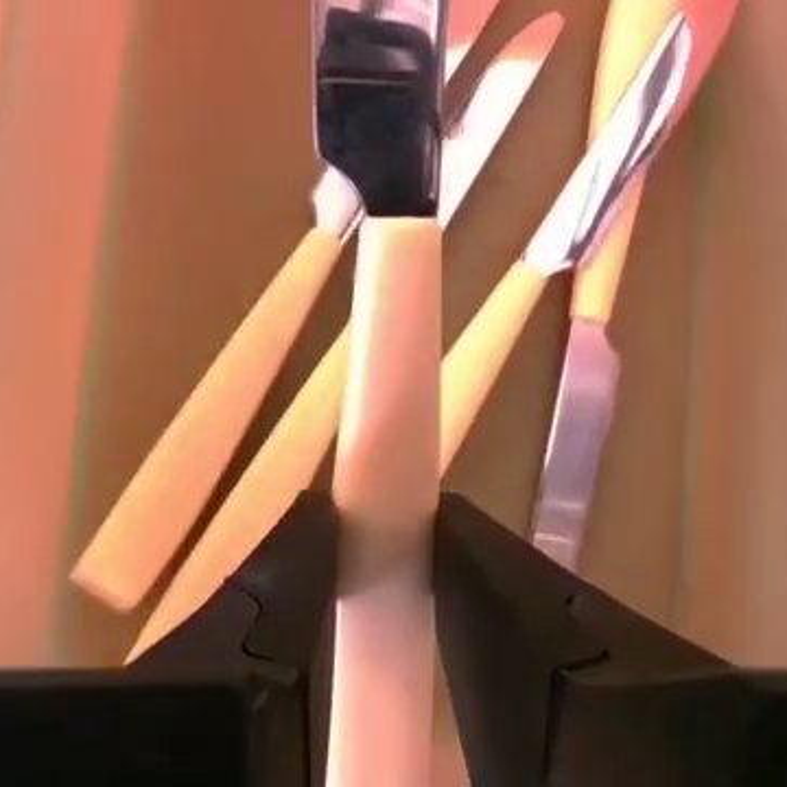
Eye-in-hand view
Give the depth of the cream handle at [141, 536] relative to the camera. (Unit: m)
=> 0.184 meters
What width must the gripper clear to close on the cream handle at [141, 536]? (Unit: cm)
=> 1.8 centimeters
